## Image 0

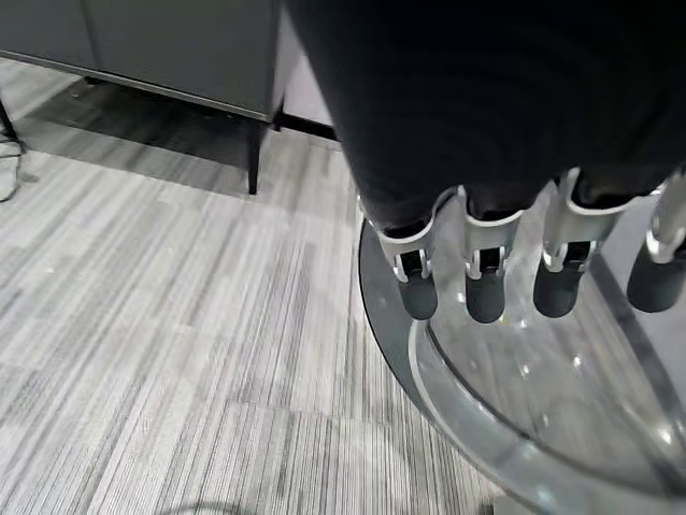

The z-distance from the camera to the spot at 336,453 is 23 in.
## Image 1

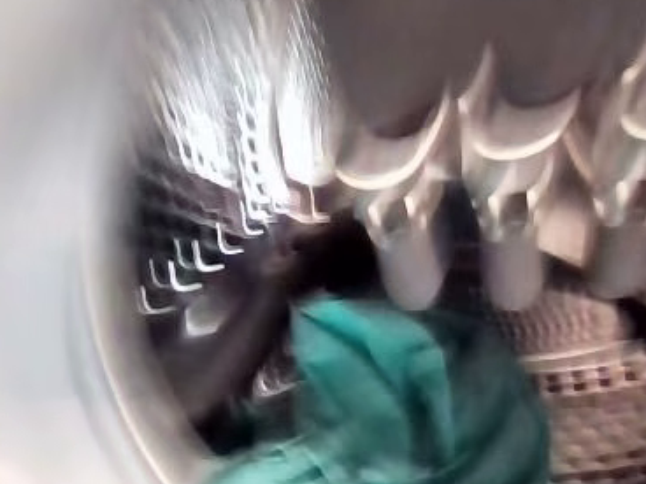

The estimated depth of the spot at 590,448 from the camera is 5 in.
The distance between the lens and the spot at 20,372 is 8 in.
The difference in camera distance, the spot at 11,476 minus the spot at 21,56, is 2 in.
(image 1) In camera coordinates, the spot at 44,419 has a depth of 8 in.
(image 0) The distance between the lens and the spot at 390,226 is 4 in.
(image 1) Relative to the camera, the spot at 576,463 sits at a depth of 5 in.
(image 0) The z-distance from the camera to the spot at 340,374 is 26 in.
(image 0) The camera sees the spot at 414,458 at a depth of 21 in.
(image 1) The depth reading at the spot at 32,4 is 5 in.
